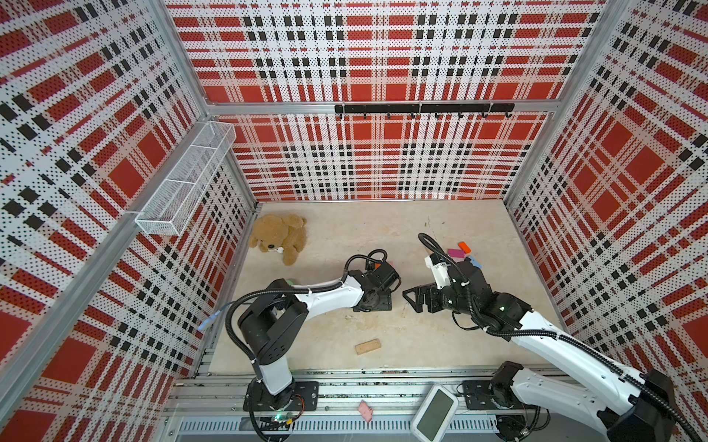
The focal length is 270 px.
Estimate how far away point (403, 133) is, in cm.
102.0
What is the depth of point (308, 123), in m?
0.98
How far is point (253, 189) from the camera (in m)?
1.21
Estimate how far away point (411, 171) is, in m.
1.17
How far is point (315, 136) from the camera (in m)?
1.02
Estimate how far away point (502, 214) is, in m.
1.22
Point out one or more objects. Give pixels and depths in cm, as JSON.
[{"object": "white tablet device", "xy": [439, 407], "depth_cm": 69.1}, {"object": "white wire mesh basket", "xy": [167, 211], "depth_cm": 69.4}, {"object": "brown teddy bear", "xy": [286, 235], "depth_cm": 95.7}, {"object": "wooden block", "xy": [367, 346], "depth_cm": 83.0}]
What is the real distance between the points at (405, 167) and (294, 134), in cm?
46.4
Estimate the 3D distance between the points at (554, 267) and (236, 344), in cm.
103.1
